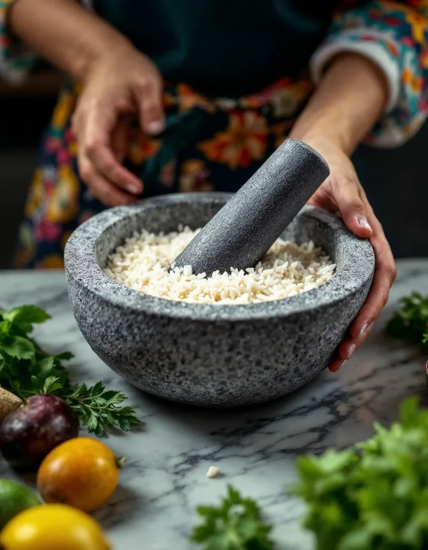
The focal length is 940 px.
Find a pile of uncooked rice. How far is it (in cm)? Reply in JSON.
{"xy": [218, 287], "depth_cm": 66.4}
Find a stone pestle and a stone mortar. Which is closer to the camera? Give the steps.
Stone pestle: pixel (257, 211), depth ≈ 71.1 cm
Stone mortar: pixel (204, 329), depth ≈ 60.1 cm
Comparison: 60.1 < 71.1
Answer: stone mortar
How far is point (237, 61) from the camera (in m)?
0.902
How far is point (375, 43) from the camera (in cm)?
86.8
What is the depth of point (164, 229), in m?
0.802
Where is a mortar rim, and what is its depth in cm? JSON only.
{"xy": [209, 313], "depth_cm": 60.4}
